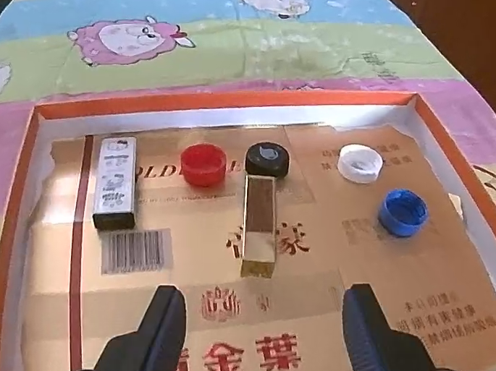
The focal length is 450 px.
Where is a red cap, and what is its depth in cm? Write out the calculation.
Position in the image: (205, 163)
Endpoints: (181, 165), (226, 165)
Span in pixels = 226 - 181 = 45 px
Actual span ≈ 2.9 cm
Distance from the camera = focal length * actual span / span in pixels = 450 * 2.9 / 45 = 29.0 cm
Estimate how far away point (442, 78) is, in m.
0.449
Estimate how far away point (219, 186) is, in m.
0.289
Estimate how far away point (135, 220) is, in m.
0.250
